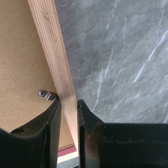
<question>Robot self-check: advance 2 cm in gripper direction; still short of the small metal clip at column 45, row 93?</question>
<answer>no</answer>
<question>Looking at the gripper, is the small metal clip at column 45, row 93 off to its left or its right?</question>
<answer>left</answer>
